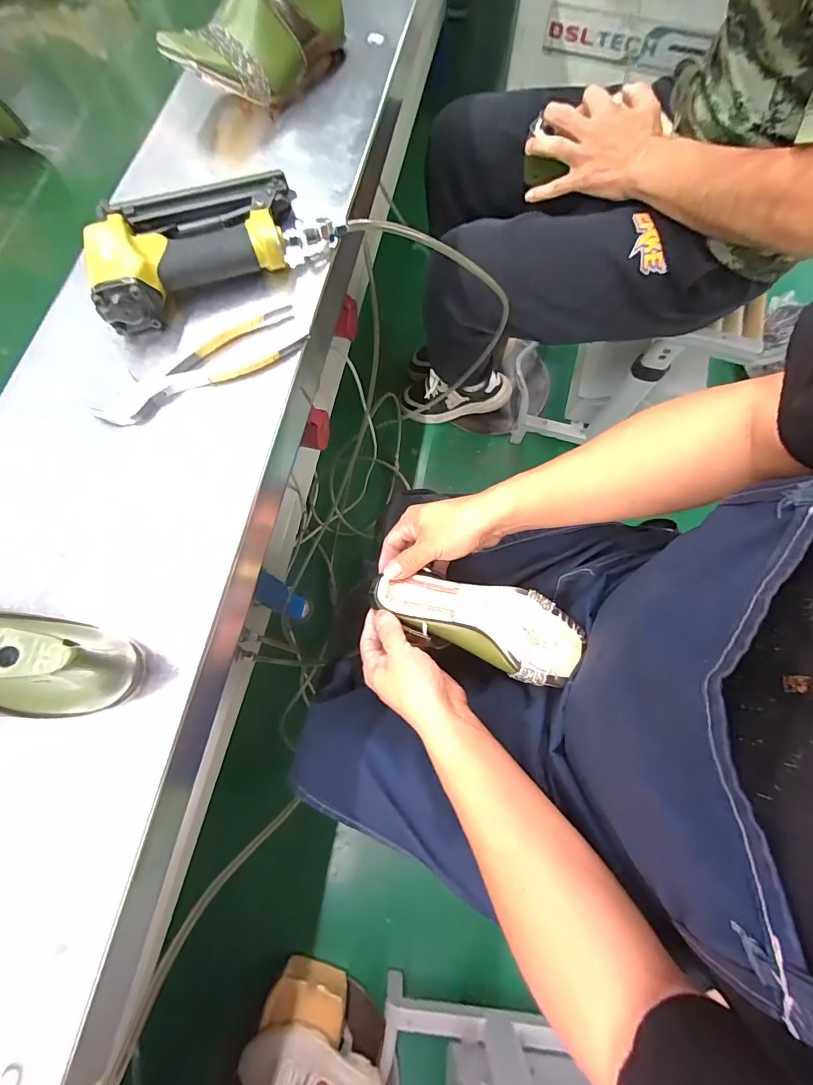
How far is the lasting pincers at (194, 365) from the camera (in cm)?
38.2
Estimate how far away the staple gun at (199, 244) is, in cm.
40.8
